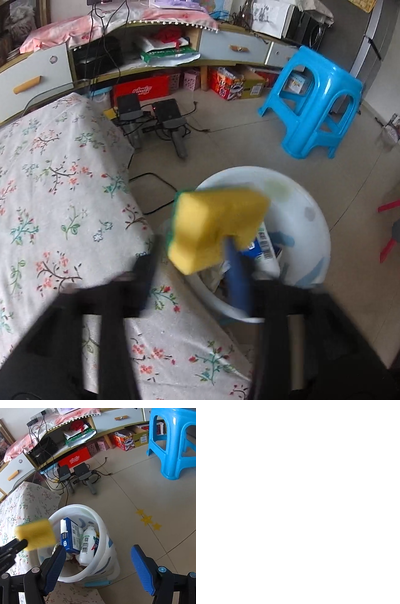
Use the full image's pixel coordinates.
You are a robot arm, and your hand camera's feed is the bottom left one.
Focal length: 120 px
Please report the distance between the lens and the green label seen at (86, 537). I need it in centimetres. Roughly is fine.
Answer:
30 cm.
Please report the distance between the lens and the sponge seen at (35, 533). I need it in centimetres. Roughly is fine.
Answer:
22 cm.
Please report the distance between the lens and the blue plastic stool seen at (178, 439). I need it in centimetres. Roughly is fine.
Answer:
42 cm.
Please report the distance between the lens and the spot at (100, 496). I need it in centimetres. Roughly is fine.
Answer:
70 cm.
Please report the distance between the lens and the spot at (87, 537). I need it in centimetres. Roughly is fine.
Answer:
30 cm.
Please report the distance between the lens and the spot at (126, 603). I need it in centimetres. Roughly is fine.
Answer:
34 cm.
